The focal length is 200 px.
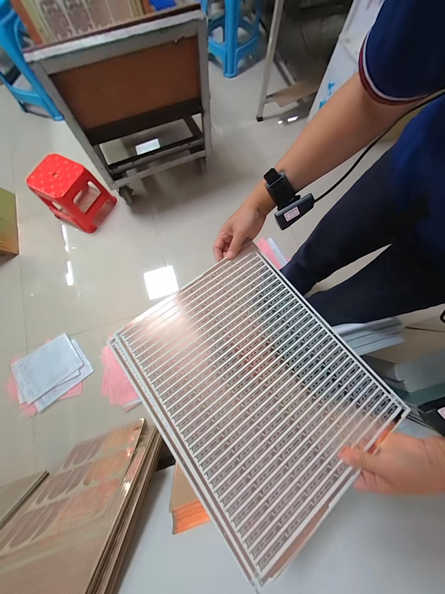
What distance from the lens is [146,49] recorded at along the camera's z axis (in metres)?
0.682

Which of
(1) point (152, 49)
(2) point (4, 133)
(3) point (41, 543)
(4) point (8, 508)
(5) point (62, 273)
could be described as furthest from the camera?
(5) point (62, 273)

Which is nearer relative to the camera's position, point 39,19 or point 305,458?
point 305,458

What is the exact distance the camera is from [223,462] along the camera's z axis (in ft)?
0.937

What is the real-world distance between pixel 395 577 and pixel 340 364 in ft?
1.037

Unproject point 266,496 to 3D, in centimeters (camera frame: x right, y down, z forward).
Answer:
(6.2, 27.6, 27.1)

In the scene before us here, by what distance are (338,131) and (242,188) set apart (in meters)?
1.323

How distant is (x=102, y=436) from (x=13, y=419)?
0.532m

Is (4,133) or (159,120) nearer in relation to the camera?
(159,120)

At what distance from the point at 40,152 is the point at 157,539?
2206 millimetres

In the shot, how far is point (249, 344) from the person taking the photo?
0.346 meters

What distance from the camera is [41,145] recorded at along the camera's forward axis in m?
1.395

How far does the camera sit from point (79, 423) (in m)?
1.012

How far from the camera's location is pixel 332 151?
0.305 m

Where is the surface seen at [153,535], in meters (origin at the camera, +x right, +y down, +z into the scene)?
(-0.205, 0.701, 0.575)

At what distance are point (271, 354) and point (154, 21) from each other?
1.067 metres

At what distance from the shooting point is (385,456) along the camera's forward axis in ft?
0.880

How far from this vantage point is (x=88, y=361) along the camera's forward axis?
1.027 m

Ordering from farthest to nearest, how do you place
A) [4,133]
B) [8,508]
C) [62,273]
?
1. [62,273]
2. [4,133]
3. [8,508]

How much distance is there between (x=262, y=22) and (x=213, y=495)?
2.943 meters

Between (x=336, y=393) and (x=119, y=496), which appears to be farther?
(x=119, y=496)

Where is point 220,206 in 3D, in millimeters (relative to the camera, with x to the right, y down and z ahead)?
(-18, -715, 1538)

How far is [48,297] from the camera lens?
2.238 m
